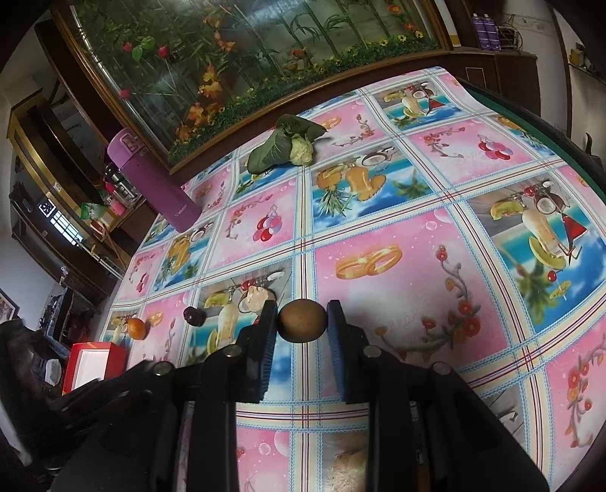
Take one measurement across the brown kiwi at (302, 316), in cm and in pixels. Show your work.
True size ≈ 2.3 cm
Opposite edges: (302, 298), (302, 343)
Size in the image = 343 - 298 = 45 px
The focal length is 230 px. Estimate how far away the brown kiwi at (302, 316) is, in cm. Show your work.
Distance = focal length × true size / size in the image = 230 × 2.3 / 45 = 11.8 cm
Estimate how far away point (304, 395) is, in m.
0.132
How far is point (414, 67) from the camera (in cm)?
76.0
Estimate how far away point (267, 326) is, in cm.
9.2
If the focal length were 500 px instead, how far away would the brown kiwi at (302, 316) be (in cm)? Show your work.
Distance = focal length × true size / size in the image = 500 × 2.3 / 45 = 25.6 cm
